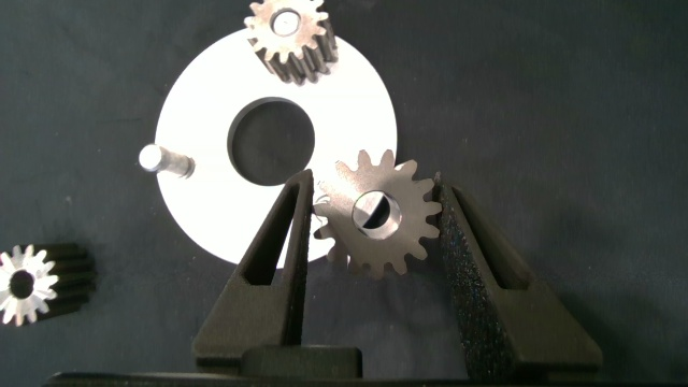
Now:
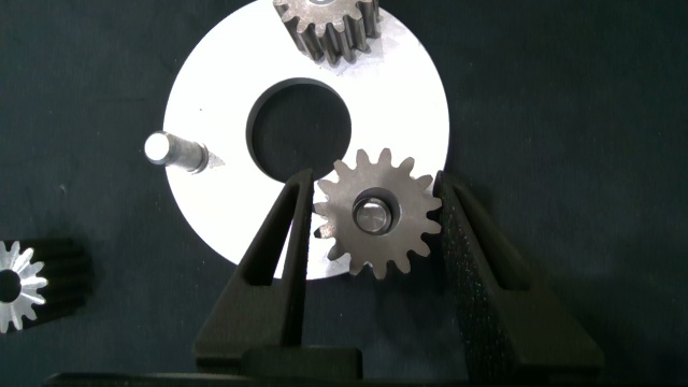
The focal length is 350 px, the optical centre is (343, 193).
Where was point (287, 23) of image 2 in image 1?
[257, 52]
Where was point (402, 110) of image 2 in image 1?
[357, 120]
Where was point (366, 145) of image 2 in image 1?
[331, 151]
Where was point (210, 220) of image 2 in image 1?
[198, 220]
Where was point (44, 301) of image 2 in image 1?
[55, 295]
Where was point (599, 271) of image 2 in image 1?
[528, 248]
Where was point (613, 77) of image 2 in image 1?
[531, 87]
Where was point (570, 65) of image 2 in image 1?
[496, 77]
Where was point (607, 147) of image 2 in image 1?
[530, 144]
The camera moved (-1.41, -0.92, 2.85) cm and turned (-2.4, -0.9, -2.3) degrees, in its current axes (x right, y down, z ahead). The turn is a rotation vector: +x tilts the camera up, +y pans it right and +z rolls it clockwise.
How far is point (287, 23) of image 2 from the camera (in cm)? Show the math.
Match in image 1: (257, 52)
Lens distortion: small
Corrected for the turn = (257, 52) rotated by (2.4, 0.9, 2.3) degrees = (267, 32)
Parallax in x = 267 - 287 = -20 px
Pixels from centre = 267 - 343 = -76 px
Depth = (focal length · move right - pixels from centre · move ahead) / parallax = (350 · (-1.41) - (-76) · 2.85) / (-20) = (-493.5 - (-216.6)) / (-20) = -276.9 / (-20) = 13.8 cm
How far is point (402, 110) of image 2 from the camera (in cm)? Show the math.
Match in image 1: (357, 120)
Lens distortion: small
Corrected for the turn = (357, 120) rotated by (2.4, 0.9, 2.3) degrees = (366, 105)
Parallax in x = 366 - 402 = -36 px
Pixels from centre = 366 - 343 = 23 px
Depth = (focal length · move right - pixels from centre · move ahead) / parallax = (350 · (-1.41) - 23 · 2.85) / (-36) = (-493.5 - 65.55) / (-36) = -559.05 / (-36) = 15.5 cm
